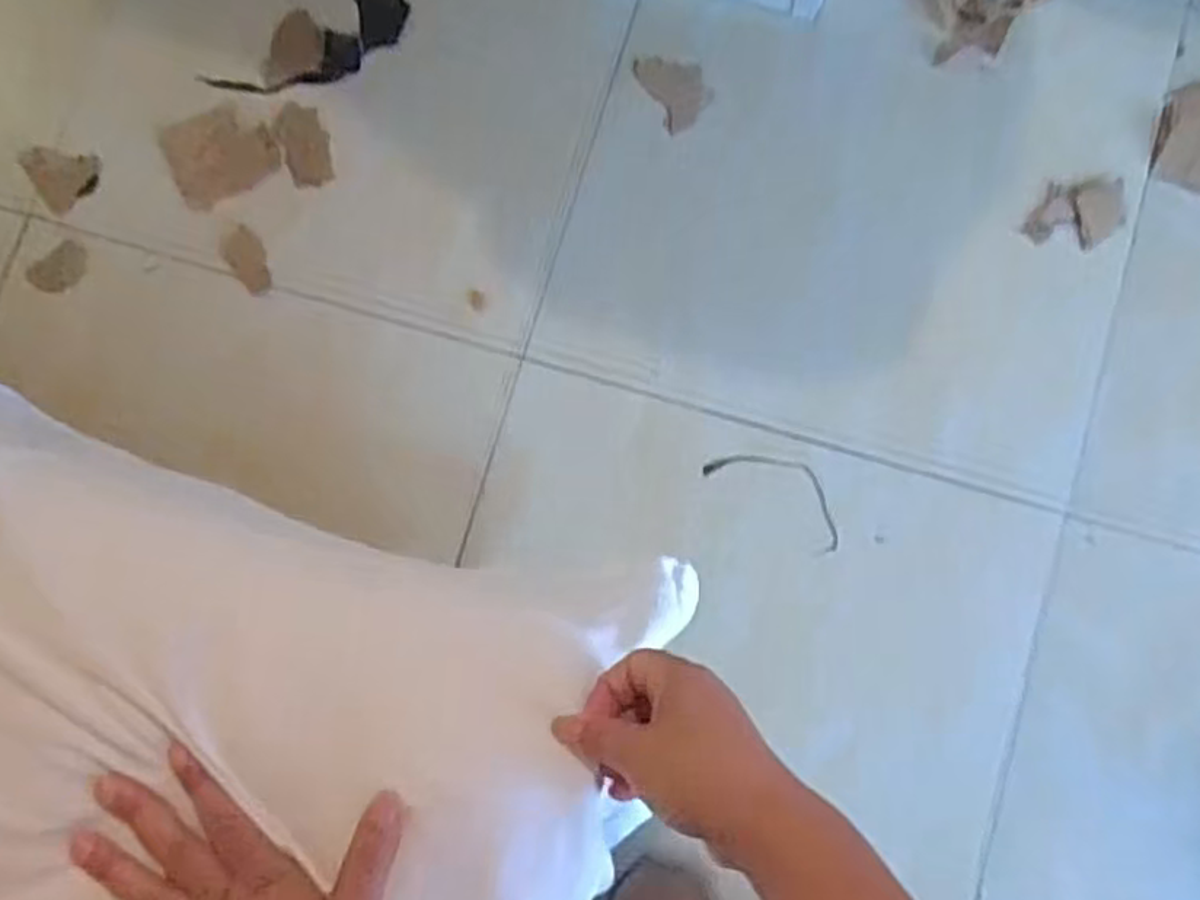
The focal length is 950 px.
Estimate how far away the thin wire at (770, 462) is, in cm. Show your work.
Edges: (704, 463), (838, 547)
Physical size ≈ 16.0 cm
Size in pixels = √((838 − 704)² + (547 − 463)²) = 158 px
Distance from the camera = focal length × physical size ÷ size in pixels = 950 × 16.0 ÷ 158 = 96.2 cm
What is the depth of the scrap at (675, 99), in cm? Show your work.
Edges: (637, 56), (682, 131)
Physical size ≈ 9.2 cm
Size in pixels = √((682 − 637)² + (131 − 56)²) = 87 px
Distance from the camera = focal length × physical size ÷ size in pixels = 950 × 9.2 ÷ 87 = 100.5 cm
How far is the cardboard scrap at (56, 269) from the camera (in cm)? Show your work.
Edges: (34, 287), (85, 248)
Physical size ≈ 6.7 cm
Size in pixels = √((85 − 34)² + (287 − 248)²) = 64 px
Distance from the camera = focal length × physical size ÷ size in pixels = 950 × 6.7 ÷ 64 = 99.5 cm
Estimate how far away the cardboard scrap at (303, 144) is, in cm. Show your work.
Edges: (289, 101), (321, 186)
Physical size ≈ 9.6 cm
Size in pixels = √((321 − 289)² + (186 − 101)²) = 91 px
Distance from the camera = focal length × physical size ÷ size in pixels = 950 × 9.6 ÷ 91 = 100.2 cm
